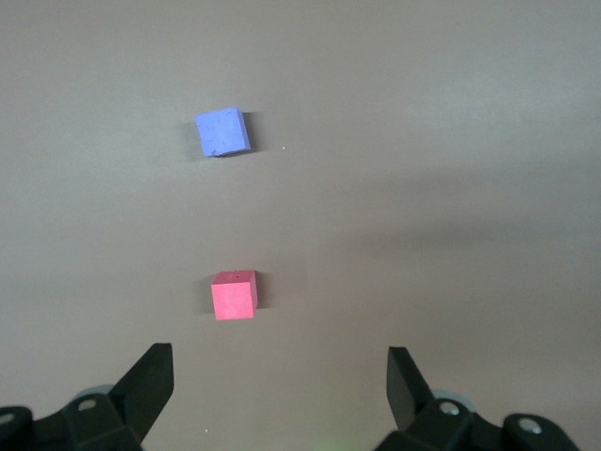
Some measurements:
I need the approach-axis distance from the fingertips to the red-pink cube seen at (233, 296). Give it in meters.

The red-pink cube seen at (233, 296) is 0.393 m ahead.

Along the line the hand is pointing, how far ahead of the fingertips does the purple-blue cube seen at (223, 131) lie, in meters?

0.366 m ahead.

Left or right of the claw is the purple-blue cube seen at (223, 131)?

Left, I think.

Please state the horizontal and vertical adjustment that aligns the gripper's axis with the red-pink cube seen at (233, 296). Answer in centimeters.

The in-plane displacement from the gripper axis to the red-pink cube seen at (233, 296) amounts to 9.9 cm to the left and 7.6 cm down.

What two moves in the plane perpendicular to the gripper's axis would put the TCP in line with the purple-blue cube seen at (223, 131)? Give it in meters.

The alignment correction needed for the purple-blue cube seen at (223, 131) in the end effector's frame is 0.103 m to the left and 0.170 m up.

